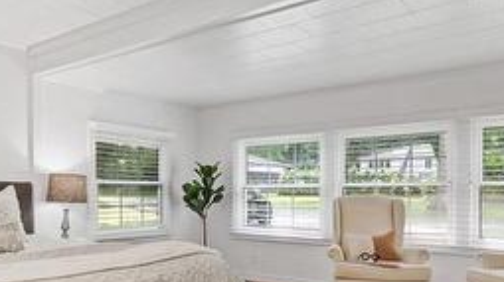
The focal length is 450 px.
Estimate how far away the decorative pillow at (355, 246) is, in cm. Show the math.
Endpoints: (340, 243), (373, 243)
Real size: about 30.8 cm
Size in the image = 373 - 340 = 33 px
Depth = focal length * real size / size in the image = 450 * 30.8 / 33 = 420.0 cm
